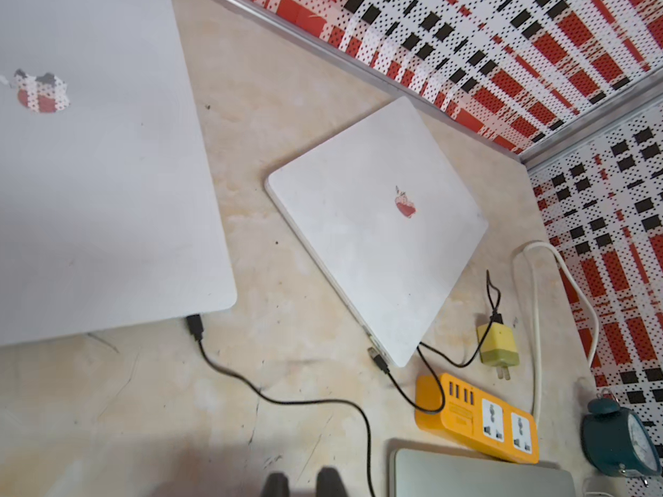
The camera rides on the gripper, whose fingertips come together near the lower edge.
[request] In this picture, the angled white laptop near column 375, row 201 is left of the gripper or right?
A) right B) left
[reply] A
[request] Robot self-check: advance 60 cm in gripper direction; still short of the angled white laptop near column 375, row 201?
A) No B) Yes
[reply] A
